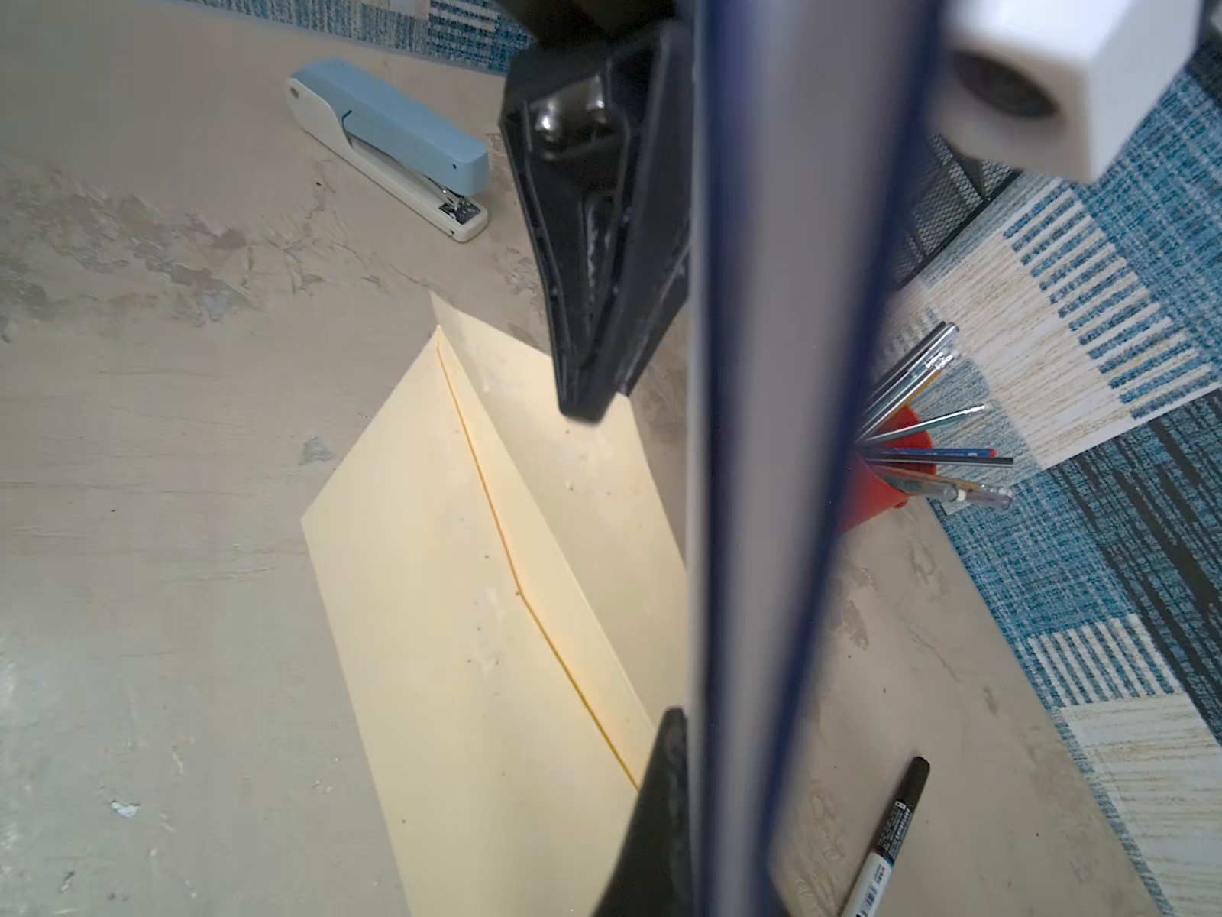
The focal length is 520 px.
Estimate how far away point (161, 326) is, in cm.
30.4
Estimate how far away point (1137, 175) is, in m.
0.43
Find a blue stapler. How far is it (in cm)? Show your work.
Location: (392, 150)
Opposite edges: (369, 177), (423, 104)
Size in pixels = sqrt((423 - 369)**2 + (177 - 104)**2) = 91 px
Actual size ~ 7.2 cm
Depth = focal length * actual size / size in pixels = 520 * 7.2 / 91 = 41.1 cm
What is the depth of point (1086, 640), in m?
0.52
